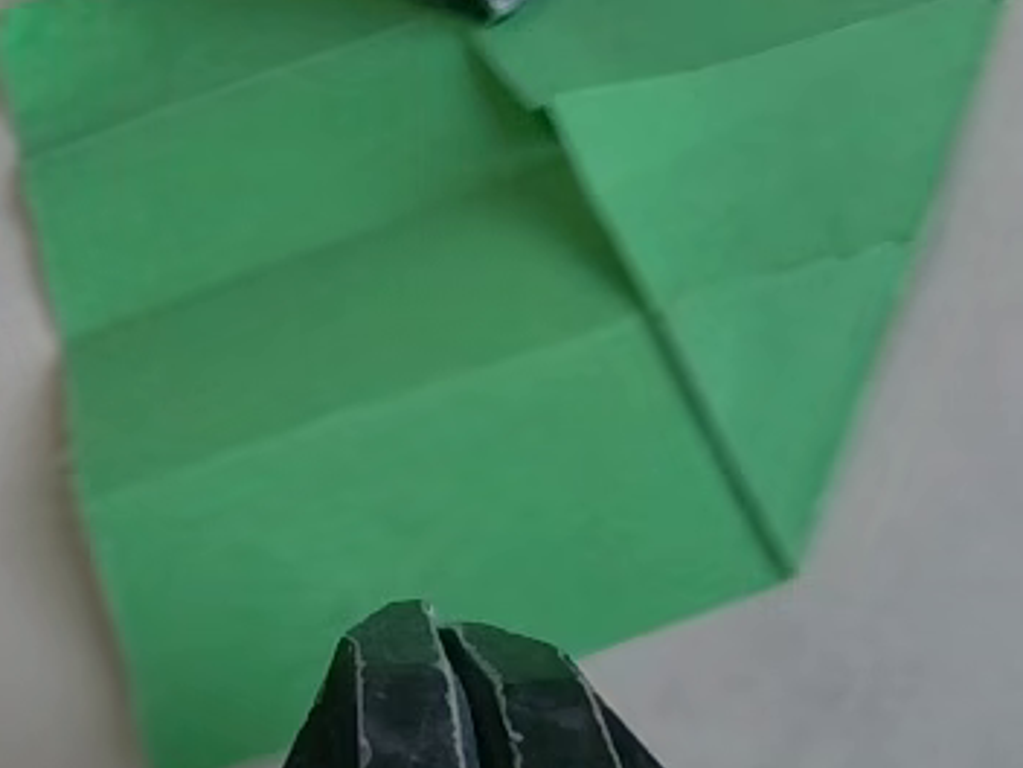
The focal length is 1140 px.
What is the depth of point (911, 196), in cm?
14.5
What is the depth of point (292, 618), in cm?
13.2
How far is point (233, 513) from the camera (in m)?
0.139
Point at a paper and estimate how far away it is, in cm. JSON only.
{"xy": [475, 318], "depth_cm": 14.9}
